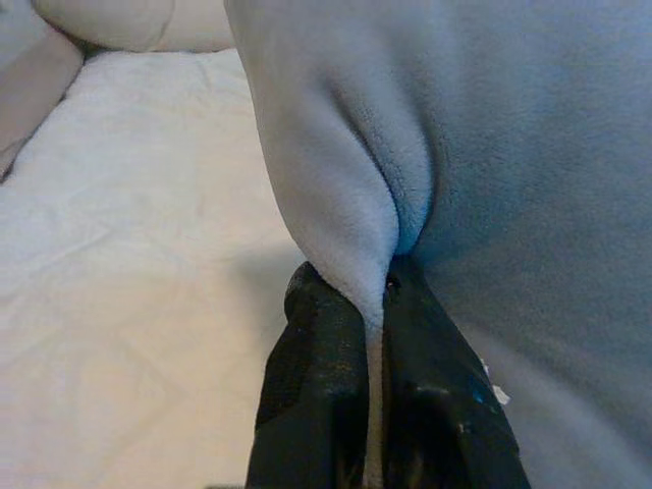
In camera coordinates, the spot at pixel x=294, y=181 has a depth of 0.087m.
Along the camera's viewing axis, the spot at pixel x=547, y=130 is 0.075m out.
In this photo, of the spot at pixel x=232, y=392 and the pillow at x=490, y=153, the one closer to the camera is the pillow at x=490, y=153.
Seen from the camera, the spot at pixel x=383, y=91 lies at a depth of 0.080m.
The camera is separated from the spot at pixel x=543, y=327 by 0.083m.
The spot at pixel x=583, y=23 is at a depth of 0.072m.
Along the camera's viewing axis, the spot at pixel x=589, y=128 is 0.073m out.
